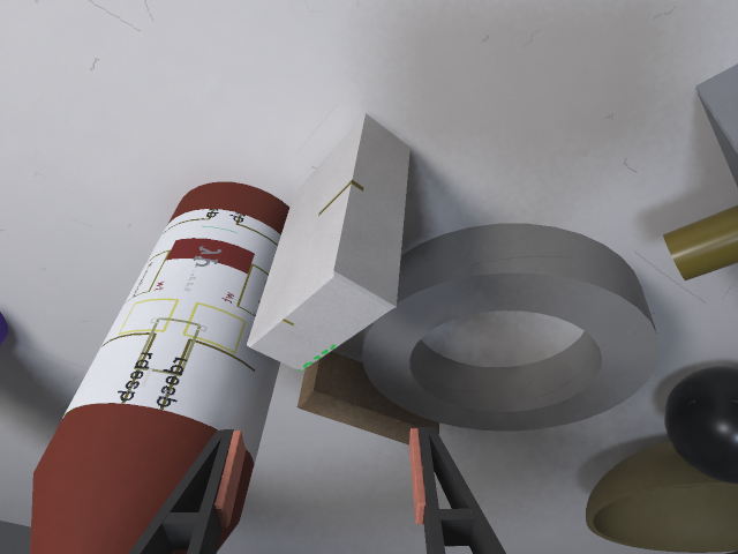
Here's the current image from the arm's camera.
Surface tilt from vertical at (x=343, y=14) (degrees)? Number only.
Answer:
90
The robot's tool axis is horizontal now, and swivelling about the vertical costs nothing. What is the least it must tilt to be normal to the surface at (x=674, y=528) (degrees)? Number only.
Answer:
32
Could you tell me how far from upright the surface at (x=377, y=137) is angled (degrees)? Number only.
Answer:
0
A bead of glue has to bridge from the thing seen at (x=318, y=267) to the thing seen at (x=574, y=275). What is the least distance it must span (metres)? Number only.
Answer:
0.03
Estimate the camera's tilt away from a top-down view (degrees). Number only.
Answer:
49
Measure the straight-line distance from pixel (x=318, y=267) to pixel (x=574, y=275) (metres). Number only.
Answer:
0.09
